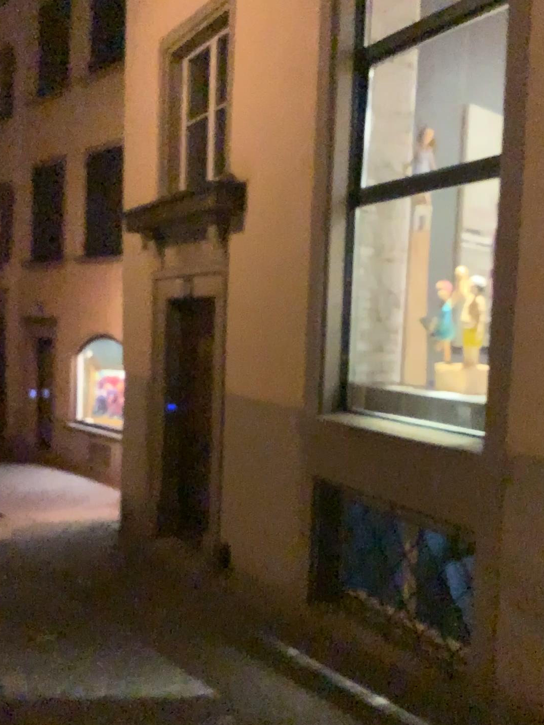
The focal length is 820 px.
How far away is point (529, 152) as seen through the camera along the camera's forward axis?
3560 mm

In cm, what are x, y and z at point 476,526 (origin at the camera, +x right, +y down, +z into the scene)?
(96, 77, 381)

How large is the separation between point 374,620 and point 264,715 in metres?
1.16

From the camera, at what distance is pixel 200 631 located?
4.92m

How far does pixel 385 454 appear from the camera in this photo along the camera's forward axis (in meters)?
4.45

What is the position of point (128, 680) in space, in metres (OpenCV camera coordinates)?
(-0.74, 1.66, 4.21)

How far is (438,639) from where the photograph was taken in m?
4.22

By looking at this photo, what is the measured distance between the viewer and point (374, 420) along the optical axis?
459 cm

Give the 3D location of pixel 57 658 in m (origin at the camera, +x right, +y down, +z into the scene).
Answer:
(-1.19, 1.65, 4.51)

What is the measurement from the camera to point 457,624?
4.09 metres

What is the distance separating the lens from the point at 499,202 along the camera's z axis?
3.69 metres

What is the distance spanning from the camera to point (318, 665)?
440cm

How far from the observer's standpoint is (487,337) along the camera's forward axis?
12.2 feet
